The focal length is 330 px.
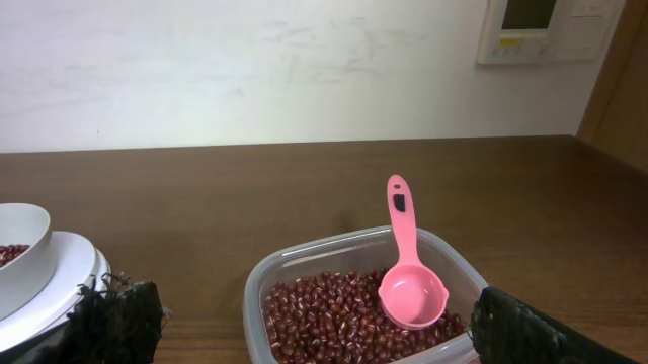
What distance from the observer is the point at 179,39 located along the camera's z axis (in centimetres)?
52.8

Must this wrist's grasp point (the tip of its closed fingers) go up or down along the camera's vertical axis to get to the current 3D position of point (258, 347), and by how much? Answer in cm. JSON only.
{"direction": "down", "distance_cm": 6.1}

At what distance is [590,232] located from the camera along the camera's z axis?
38.7 centimetres

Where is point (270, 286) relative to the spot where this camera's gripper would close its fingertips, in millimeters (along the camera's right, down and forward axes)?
(-37, 43, 147)

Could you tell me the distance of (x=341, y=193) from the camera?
464 millimetres

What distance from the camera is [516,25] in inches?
21.48

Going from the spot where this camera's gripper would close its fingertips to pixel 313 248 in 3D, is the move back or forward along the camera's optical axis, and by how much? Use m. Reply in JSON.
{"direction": "forward", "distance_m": 0.165}

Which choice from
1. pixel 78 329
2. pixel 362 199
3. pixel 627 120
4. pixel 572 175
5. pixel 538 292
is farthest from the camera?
pixel 627 120

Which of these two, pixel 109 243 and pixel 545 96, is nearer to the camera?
pixel 109 243

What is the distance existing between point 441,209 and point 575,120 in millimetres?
442

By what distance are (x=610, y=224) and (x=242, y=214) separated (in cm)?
45.6

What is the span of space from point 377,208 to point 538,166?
1.018 ft

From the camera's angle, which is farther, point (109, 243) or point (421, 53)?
point (421, 53)

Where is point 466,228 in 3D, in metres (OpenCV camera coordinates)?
(0.175, 0.056, 0.396)

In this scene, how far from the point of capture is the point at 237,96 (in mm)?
580

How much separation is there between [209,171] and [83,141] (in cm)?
27.8

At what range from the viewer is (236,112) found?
59.4cm

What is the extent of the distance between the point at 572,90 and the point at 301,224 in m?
0.589

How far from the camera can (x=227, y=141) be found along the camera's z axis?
24.41 inches

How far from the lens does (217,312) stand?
0.291 metres

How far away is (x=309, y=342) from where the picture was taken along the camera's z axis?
213mm

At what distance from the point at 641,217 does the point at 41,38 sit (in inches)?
35.25

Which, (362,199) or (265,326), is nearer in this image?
(265,326)

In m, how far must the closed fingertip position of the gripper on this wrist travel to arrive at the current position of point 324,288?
0.162

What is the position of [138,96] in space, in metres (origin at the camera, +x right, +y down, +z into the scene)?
(-0.319, -0.148, 0.568)

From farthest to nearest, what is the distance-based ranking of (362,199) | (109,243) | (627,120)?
1. (627,120)
2. (362,199)
3. (109,243)

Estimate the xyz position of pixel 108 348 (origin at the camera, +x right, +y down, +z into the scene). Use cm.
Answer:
(-4.8, 3.7, 7.3)
